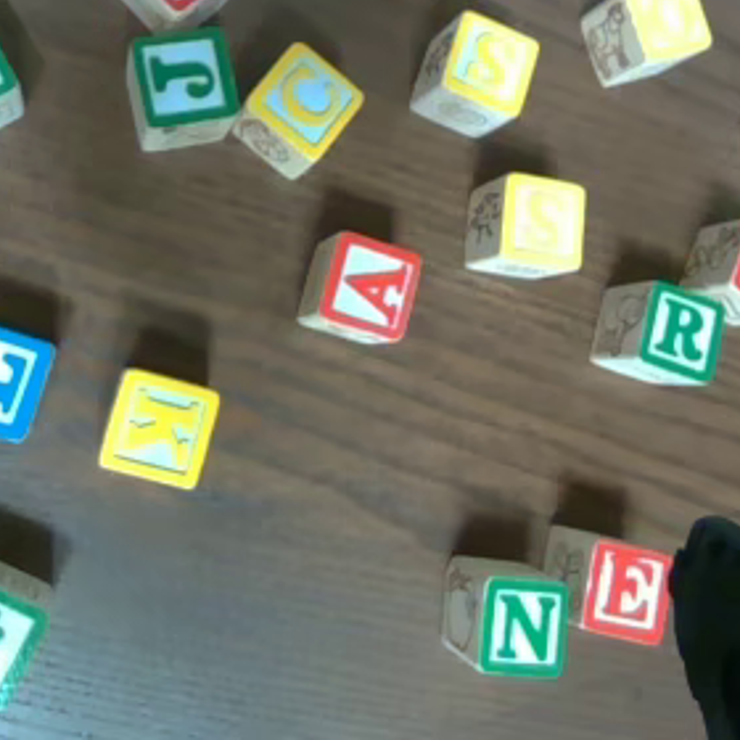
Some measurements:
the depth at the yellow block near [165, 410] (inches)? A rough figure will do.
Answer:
The depth of the yellow block near [165, 410] is 10 inches.
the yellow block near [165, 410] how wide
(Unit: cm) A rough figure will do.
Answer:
A gripper closing on the yellow block near [165, 410] needs an opening of about 3 centimeters.
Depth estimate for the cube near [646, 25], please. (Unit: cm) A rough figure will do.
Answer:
The depth of the cube near [646, 25] is 31 centimeters.
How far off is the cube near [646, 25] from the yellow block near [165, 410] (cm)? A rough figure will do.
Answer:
The yellow block near [165, 410] and the cube near [646, 25] sit about 22 centimeters from each other.
